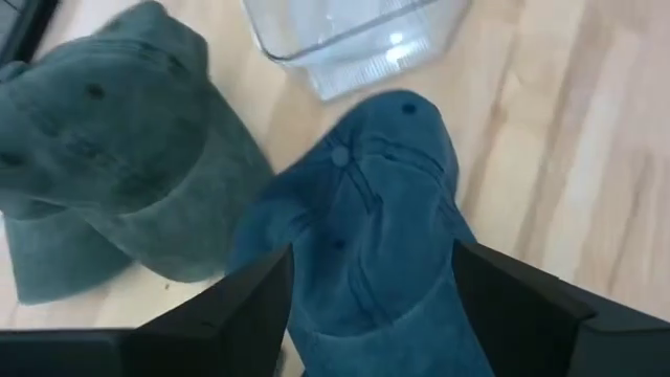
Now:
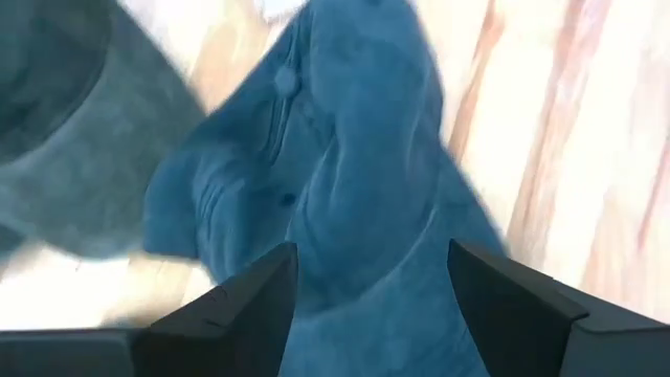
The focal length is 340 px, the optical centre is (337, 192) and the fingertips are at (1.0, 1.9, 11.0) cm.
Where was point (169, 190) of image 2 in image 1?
[251, 233]
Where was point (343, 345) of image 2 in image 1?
[381, 357]
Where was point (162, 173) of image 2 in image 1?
[246, 219]
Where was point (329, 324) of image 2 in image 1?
[371, 341]
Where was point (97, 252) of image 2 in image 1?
[189, 278]
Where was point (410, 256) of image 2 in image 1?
[432, 293]
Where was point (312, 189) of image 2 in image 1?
[364, 244]
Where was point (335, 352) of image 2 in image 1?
[375, 362]
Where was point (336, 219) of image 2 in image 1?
[382, 267]
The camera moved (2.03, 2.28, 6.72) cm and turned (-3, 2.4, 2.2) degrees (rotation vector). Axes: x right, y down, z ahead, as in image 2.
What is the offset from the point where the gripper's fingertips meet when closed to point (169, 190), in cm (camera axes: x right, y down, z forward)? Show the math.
In image 1: (251, 233)
Lens distortion: small
Without the rotation = (251, 233) rotated by (3, -2.4, -2.2) degrees = (237, 219)
Parallax in x = 237 - 169 = 68 px
Pixels from centre = 237 - 337 = -100 px
Depth = (focal length · move right - pixels from centre · move ahead) / parallax = (340 · 2.03 - (-100) · 6.72) / 68 = (690.2 - (-672)) / 68 = 1362.2 / 68 = 20.0 cm
Right of the camera = (x - centre x) · depth / focal length = (169 - 337) · 20.0 / 340 = -9.9 cm
Down from the camera = (y - centre y) · depth / focal length = (190 - 192) · 20.0 / 340 = -0.1 cm
Offset = (right, down, depth) - fingertips = (-9.9, -0.1, 20.0) - (1.0, 1.9, 11.0) = (-10.9, -2.0, 9.0) cm
Is that point where the fingertips would close? no
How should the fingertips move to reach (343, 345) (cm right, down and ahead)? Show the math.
In image 1: (381, 357)
Lens distortion: small
Without the rotation = (381, 357) rotated by (3, -2.4, -2.2) degrees = (372, 333)
Parallax in x = 372 - 343 = 29 px
Pixels from centre = 372 - 337 = 35 px
Depth = (focal length · move right - pixels from centre · move ahead) / parallax = (340 · 2.03 - 35 · 6.72) / 29 = (690.2 - 235.2) / 29 = 455 / 29 = 15.7 cm
Right of the camera = (x - centre x) · depth / focal length = (343 - 337) · 15.7 / 340 = 0.3 cm
Down from the camera = (y - centre y) · depth / focal length = (345 - 192) · 15.7 / 340 = 7.1 cm
Offset = (right, down, depth) - fingertips = (0.3, 7.1, 15.7) - (1.0, 1.9, 11.0) = (-0.7, 5.2, 4.7) cm
Is that point where the fingertips would close? no
